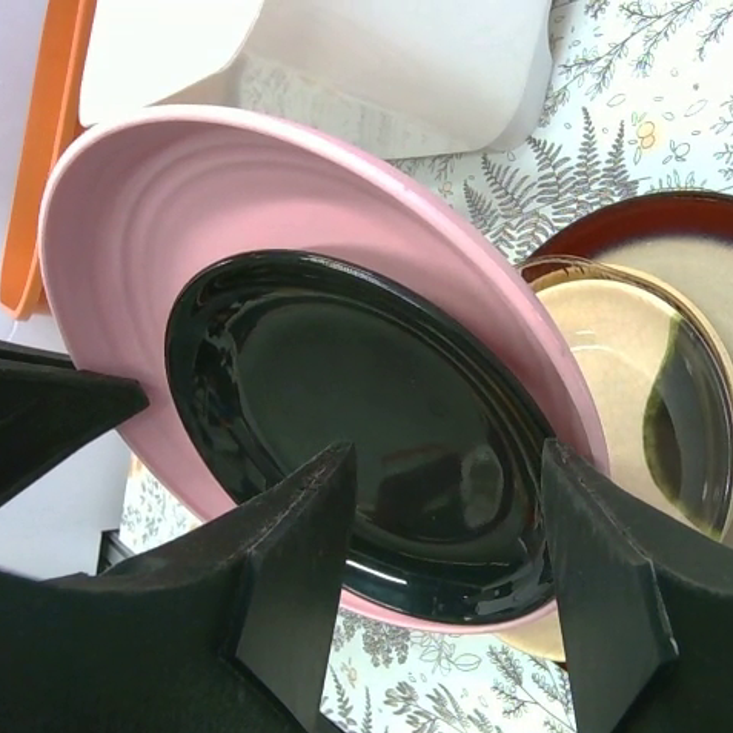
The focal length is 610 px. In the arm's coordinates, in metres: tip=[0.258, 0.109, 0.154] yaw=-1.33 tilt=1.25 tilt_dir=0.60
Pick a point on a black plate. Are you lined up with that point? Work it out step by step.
Black plate: at (301, 352)
Spot straight below the gripper: (514, 459)
Offset right in the image ≈ -0.053 m
Offset up in the image ≈ 0.034 m
Image right, in the arm's axes = (cos(yaw), sin(yaw)) = (cos(-1.33), sin(-1.33)) = (0.238, -0.971)
Image up, in the arm's axes = (-sin(yaw), cos(yaw)) = (0.971, 0.238)
Move = offset right × image right + offset up × image up = -0.053 × (0.238, -0.971) + 0.034 × (0.971, 0.238) = (0.020, 0.060) m
New position = tip + move = (0.258, 0.109) + (0.020, 0.060) = (0.278, 0.169) m
Length of the move = √(0.020² + 0.060²) = 0.063 m
Lined up (within 0.02 m)? 0.063 ≥ 0.02, so no
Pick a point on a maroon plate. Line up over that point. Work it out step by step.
Maroon plate: at (623, 234)
Spot straight below the gripper: (514, 459)
Offset right in the image ≈ -0.018 m (measured parallel to the ground, though from here the point appears right of the landing spot)
Offset up in the image ≈ 0.105 m
Image right, in the arm's axes = (cos(yaw), sin(yaw)) = (cos(-1.33), sin(-1.33)) = (0.238, -0.971)
Image up, in the arm's axes = (-sin(yaw), cos(yaw)) = (0.971, 0.238)
Move = offset right × image right + offset up × image up = -0.018 × (0.238, -0.971) + 0.105 × (0.971, 0.238) = (0.098, 0.042) m
New position = tip + move = (0.258, 0.109) + (0.098, 0.042) = (0.356, 0.151) m
Length of the move = √(0.098² + 0.042²) = 0.107 m
Lined up already (within 0.02 m)? 0.107 ≥ 0.02, so no
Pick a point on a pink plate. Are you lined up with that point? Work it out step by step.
Pink plate: at (171, 191)
Spot straight below the gripper: (514, 459)
Offset right in the image ≈ -0.059 m
Offset up in the image ≈ 0.074 m
Image right, in the arm's axes = (cos(yaw), sin(yaw)) = (cos(-1.33), sin(-1.33)) = (0.238, -0.971)
Image up, in the arm's axes = (-sin(yaw), cos(yaw)) = (0.971, 0.238)
Move = offset right × image right + offset up × image up = -0.059 × (0.238, -0.971) + 0.074 × (0.971, 0.238) = (0.058, 0.075) m
New position = tip + move = (0.258, 0.109) + (0.058, 0.075) = (0.316, 0.184) m
Length of the move = √(0.058² + 0.075²) = 0.095 m
Lined up (within 0.02 m)? 0.095 ≥ 0.02, so no
